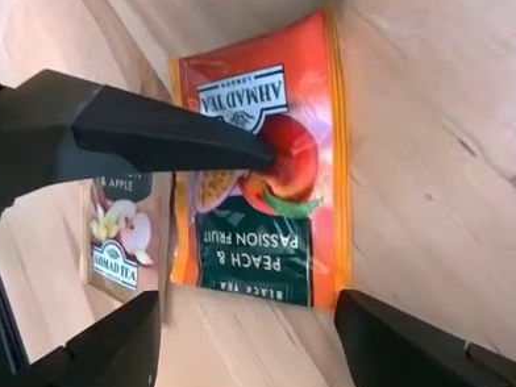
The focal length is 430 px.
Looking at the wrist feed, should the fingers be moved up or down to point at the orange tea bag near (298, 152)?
up
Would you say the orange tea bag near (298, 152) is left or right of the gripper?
right
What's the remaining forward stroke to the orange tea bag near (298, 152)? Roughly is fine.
20 mm
